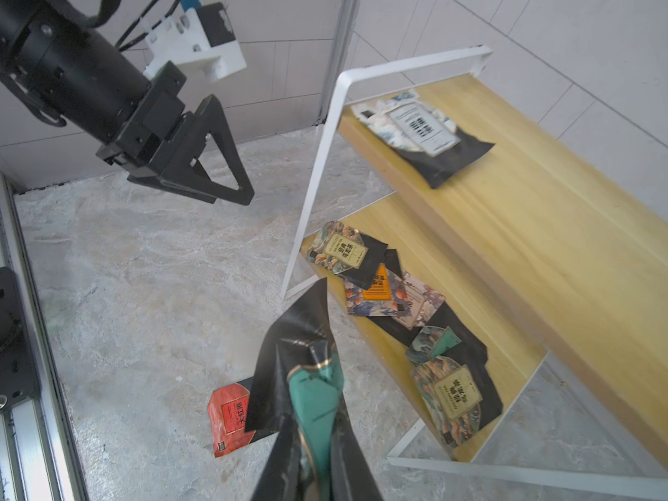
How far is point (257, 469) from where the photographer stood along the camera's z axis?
35.5 centimetres

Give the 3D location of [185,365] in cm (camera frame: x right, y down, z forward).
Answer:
(-22.4, 16.2, 39.9)

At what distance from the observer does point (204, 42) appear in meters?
0.239

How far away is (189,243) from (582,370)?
54.3 cm

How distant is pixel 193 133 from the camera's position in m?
0.201

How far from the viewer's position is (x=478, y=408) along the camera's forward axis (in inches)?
11.94

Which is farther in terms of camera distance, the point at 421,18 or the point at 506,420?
the point at 421,18

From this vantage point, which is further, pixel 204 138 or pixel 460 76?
pixel 460 76

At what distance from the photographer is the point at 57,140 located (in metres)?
0.512

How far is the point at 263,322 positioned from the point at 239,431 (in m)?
0.154

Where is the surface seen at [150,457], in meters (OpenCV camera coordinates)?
(-0.236, 0.248, 0.331)

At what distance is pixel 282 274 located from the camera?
527mm

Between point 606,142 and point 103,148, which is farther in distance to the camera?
point 606,142

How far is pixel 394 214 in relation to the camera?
1.446ft

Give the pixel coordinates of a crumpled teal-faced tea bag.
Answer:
(298, 347)

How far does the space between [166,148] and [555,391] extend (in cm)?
70.6

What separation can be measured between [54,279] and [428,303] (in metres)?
0.567

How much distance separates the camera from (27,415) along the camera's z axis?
31.8 centimetres
